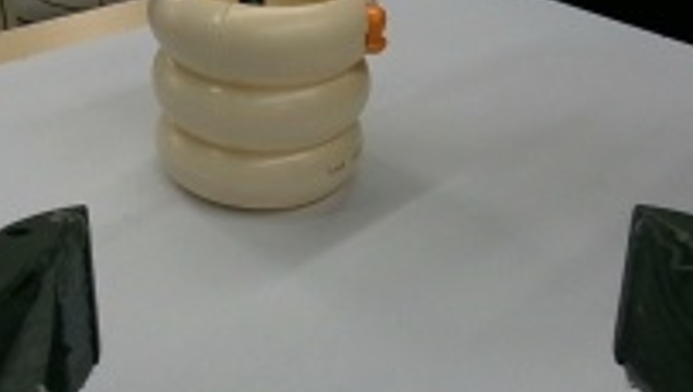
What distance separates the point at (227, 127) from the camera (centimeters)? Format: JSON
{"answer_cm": 31.8}
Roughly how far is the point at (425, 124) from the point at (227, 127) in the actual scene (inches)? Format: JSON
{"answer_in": 6.0}
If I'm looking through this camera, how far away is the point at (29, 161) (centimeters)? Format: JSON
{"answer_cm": 36.6}
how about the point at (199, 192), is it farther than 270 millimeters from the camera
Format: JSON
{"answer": true}
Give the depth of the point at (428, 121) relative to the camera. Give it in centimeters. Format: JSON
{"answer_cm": 43.9}
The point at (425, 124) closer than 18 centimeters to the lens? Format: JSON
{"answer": false}
